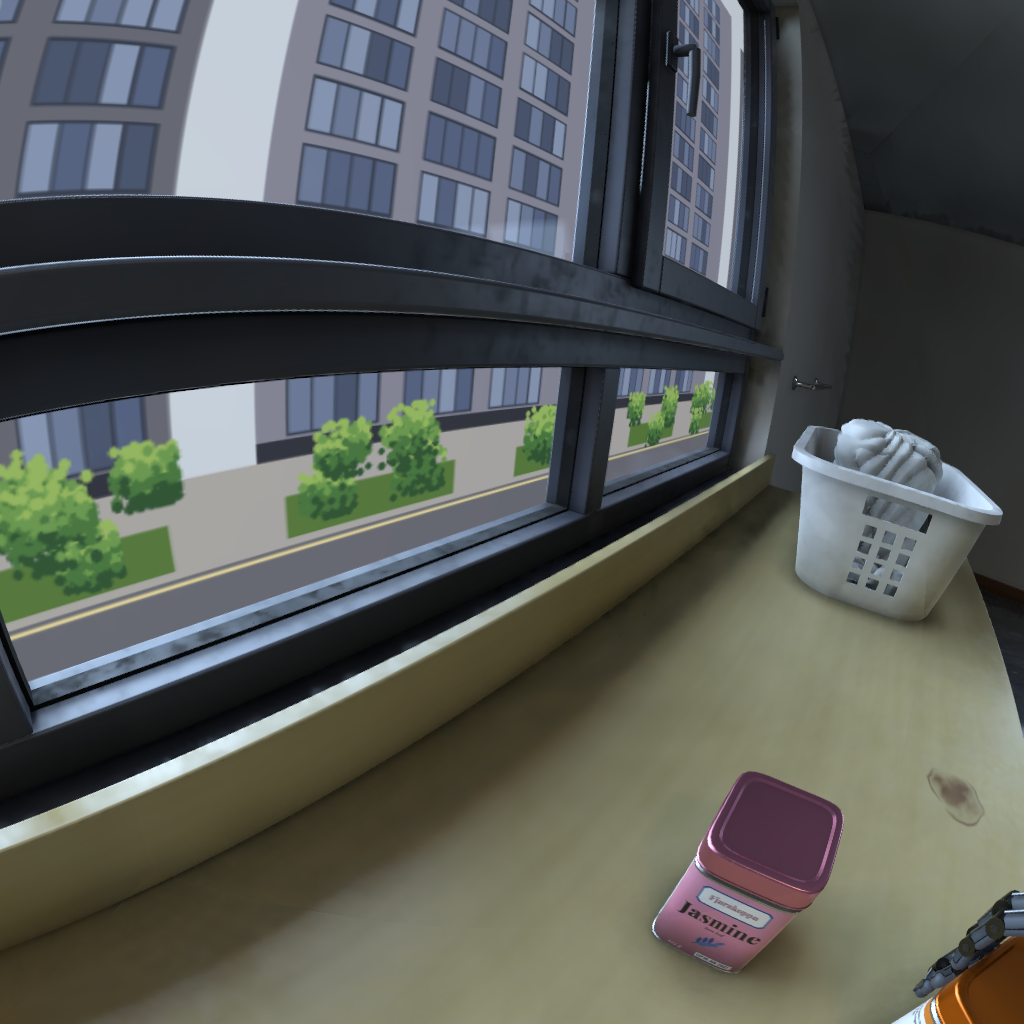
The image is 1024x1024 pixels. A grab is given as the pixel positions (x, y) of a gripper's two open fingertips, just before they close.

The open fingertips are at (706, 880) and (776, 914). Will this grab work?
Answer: No

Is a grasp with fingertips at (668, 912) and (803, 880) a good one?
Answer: No

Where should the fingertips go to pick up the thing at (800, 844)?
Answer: [[680, 861], [819, 899]]

